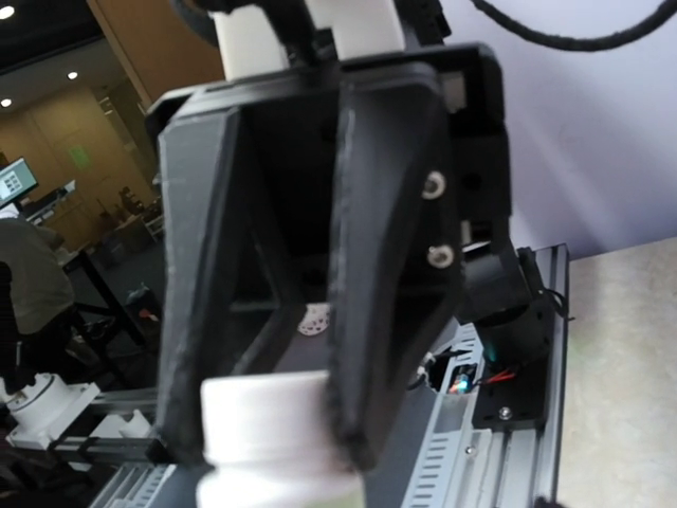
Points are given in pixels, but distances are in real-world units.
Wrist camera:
The Euclidean distance from the spot at pixel (555,307) to the spot at pixel (655,388) measures 6.8 inches.
The camera is separated from the spot at pixel (555,307) by 22.7 inches.
Looking through the camera, the spot at pixel (24,285) is about 85.9 inches away.
As the crow flies, the spot at pixel (279,467) to the spot at pixel (55,158) is 181.6 inches.
Seen from the camera, the spot at pixel (655,388) lies at a depth of 16.4 inches.
Of the spot at pixel (279,467) and the spot at pixel (175,53), the shallower in depth is the spot at pixel (279,467).
Comparing the spot at pixel (213,151) and the spot at pixel (55,158), the more distant object is the spot at pixel (55,158).
